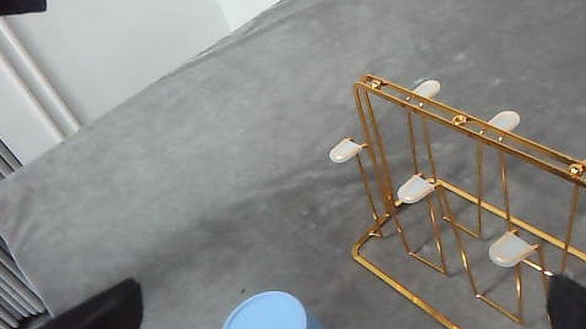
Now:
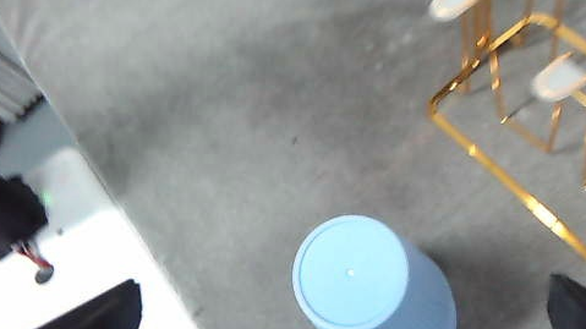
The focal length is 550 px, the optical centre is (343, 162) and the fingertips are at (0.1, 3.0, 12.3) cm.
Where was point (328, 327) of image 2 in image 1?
out of view
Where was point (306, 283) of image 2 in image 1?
out of view
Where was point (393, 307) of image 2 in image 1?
out of view
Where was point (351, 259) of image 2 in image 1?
[265, 325]
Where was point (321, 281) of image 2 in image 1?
out of view
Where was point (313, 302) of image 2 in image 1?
out of view
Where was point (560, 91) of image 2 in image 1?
[416, 194]
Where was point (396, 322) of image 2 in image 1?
out of view
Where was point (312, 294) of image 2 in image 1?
out of view
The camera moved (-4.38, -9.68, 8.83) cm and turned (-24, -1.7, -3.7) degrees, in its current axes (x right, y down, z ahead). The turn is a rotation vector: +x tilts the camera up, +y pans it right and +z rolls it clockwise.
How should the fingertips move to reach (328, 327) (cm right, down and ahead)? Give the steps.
Same point in image 1: out of view, so can't triangulate
Depth ≈ 25.6 cm
Right of the camera = (x − centre x) × depth / focal length = (328 − 343) × 25.6 / 550 = -0.7 cm
Down from the camera = (y − centre y) × depth / focal length = (327 − 162) × 25.6 / 550 = 7.7 cm
Offset = (right, down, depth) − fingertips = (-0.7, 7.7, 25.6) − (0.1, 3.0, 12.3) = (-0.8, 4.7, 13.3) cm
Is that point where the fingertips would close? no
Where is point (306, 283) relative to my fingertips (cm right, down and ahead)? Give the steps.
Same point in image 1: out of view, so can't triangulate
Depth ≈ 26.8 cm
Right of the camera = (x − centre x) × depth / focal length = (306 − 343) × 26.8 / 550 = -1.8 cm
Down from the camera = (y − centre y) × depth / focal length = (283 − 162) × 26.8 / 550 = 5.9 cm
Offset = (right, down, depth) − fingertips = (-1.8, 5.9, 26.8) − (0.1, 3.0, 12.3) = (-1.9, 2.9, 14.5) cm
Is that point where the fingertips would close? no
